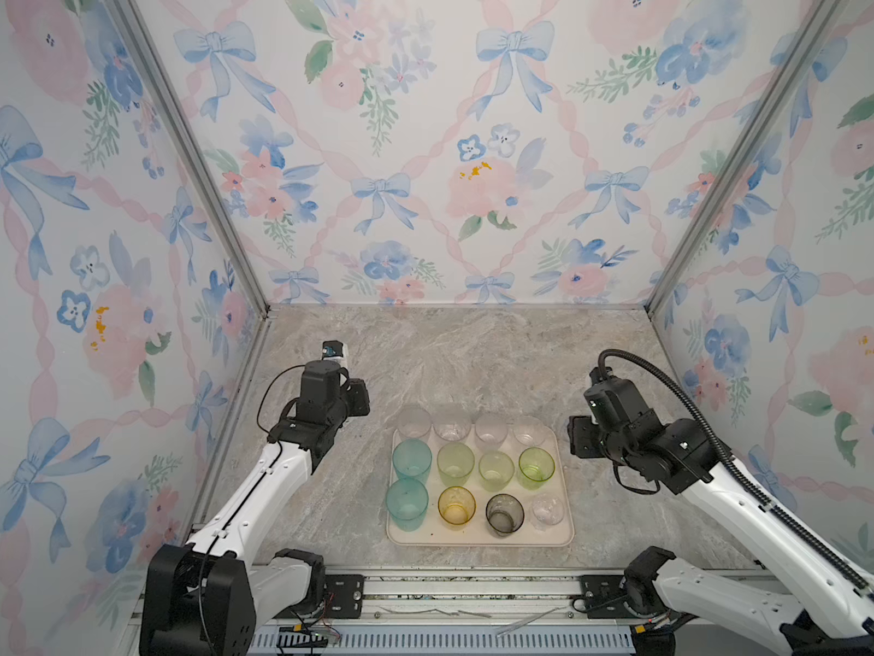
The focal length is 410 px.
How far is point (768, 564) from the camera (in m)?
0.447
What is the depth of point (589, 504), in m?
0.872
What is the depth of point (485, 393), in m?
1.053
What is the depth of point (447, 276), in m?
1.204
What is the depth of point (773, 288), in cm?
84.4
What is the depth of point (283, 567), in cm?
61.3
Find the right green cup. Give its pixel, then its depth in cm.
(536, 464), 90.3 cm
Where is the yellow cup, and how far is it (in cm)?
(456, 507), 85.4 cm
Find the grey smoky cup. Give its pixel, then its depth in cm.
(505, 515), 84.8 cm
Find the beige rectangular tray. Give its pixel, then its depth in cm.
(466, 493), 81.0 cm
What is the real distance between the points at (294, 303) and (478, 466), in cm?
78.2
